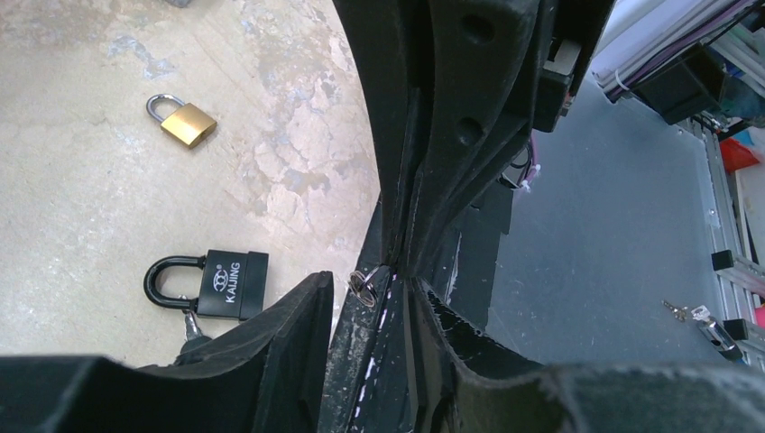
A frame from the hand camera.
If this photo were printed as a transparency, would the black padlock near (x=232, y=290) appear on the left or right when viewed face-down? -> Right.
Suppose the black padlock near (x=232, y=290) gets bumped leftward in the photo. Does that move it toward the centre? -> No.
